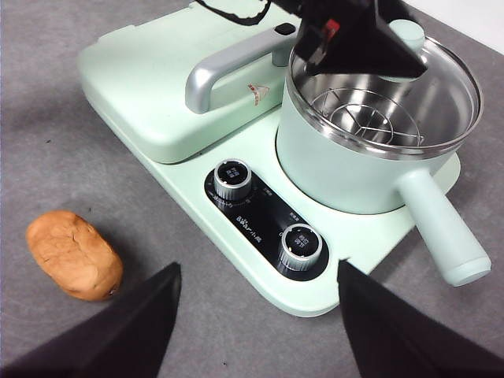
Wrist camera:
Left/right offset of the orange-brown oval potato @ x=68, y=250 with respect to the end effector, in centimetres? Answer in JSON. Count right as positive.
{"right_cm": -15.6}
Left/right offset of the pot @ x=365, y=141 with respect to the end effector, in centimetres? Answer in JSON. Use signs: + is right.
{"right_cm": 7.5}
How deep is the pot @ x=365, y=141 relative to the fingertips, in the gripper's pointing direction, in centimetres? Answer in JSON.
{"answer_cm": 14.3}
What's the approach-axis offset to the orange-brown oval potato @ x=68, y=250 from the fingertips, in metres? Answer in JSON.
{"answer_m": 0.152}
